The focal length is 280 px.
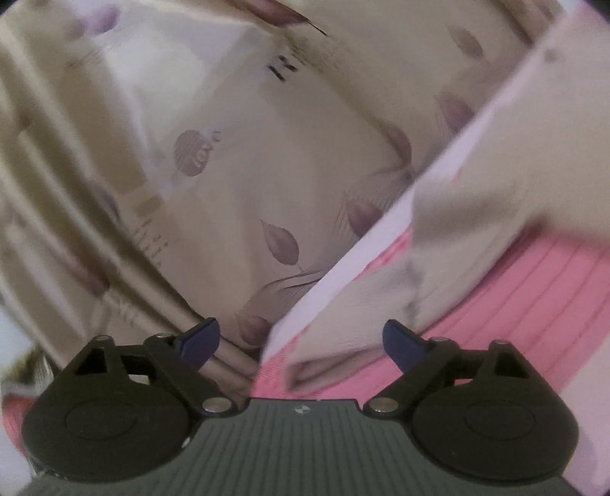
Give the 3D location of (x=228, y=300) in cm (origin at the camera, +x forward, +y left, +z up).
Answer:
(52.6, 13.6, -9.1)

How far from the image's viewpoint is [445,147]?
1.399 feet

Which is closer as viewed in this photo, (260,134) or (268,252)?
(260,134)

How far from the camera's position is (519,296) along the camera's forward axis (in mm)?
119

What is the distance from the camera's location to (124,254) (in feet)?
1.525

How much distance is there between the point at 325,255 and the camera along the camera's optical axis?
521mm

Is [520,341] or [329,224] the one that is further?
[329,224]

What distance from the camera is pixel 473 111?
0.402 metres

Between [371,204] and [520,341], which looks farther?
[371,204]

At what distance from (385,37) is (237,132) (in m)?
0.321

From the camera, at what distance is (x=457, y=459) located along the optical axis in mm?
35

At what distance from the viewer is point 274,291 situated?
548 millimetres

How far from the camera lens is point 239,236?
20.29 inches

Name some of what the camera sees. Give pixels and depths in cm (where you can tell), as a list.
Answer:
- beige sweater (496, 183)
- bed (541, 305): 10.1 cm

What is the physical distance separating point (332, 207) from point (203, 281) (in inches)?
10.63

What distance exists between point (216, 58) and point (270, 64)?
4.09 inches

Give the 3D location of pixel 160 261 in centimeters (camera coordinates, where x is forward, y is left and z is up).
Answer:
(47.1, 25.3, -1.6)

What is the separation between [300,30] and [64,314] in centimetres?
86.3
